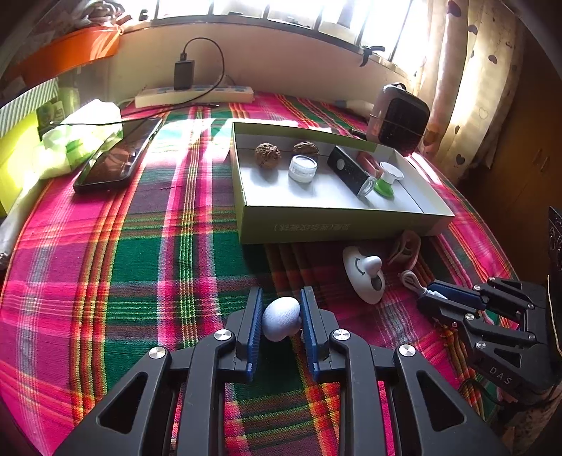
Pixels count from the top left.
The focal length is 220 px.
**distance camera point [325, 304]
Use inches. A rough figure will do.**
Roughly 5 in.

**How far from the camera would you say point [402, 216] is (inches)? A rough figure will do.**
6 in.

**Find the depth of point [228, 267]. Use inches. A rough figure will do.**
I'd estimate 5 in.

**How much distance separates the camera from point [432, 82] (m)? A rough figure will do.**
Somewhere near 0.39 m.

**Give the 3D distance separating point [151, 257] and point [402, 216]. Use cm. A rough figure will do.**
Close to 20 cm.

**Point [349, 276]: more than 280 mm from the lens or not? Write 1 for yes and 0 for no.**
0

